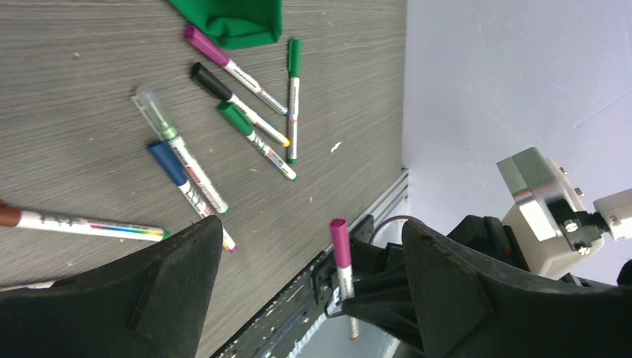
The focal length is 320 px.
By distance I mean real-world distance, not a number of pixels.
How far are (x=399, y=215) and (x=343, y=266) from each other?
1.891 ft

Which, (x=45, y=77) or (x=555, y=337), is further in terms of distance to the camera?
(x=45, y=77)

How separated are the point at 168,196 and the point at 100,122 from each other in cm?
7.7

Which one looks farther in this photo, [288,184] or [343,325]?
[343,325]

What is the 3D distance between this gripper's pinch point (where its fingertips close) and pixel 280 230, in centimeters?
26.4

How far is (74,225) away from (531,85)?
68.5cm

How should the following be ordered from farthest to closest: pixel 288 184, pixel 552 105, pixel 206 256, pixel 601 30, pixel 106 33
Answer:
pixel 552 105 > pixel 601 30 > pixel 288 184 > pixel 106 33 > pixel 206 256

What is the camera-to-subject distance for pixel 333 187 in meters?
0.50

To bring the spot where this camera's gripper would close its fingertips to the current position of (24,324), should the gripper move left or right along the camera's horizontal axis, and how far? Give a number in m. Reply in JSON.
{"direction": "left", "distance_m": 0.044}

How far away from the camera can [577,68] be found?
0.53 metres

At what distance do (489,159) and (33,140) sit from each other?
71.4cm

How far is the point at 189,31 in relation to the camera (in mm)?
251

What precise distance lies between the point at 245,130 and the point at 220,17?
9.9cm

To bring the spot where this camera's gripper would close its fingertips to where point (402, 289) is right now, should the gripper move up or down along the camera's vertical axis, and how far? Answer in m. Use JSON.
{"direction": "down", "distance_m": 0.062}

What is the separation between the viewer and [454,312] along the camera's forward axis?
0.09 meters

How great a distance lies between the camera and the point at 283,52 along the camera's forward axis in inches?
13.80

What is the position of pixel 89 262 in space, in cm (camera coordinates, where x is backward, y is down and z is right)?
(-22.6, 5.7, -16.0)

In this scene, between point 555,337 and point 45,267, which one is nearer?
point 555,337

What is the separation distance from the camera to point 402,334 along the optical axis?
243 mm

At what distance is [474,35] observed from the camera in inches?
23.02

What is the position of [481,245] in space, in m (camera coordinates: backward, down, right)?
(-0.214, 0.043, 0.110)

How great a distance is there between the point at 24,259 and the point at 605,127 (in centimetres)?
76.5

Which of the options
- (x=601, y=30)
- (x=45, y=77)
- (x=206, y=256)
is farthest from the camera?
(x=601, y=30)

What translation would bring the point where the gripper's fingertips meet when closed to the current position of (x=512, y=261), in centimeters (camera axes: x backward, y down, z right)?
(-5.4, 3.3, 12.8)

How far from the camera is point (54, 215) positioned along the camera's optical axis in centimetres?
19.9

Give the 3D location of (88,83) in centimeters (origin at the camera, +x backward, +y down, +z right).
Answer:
(-20.6, -6.3, -14.7)

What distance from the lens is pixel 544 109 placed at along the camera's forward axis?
0.58 m
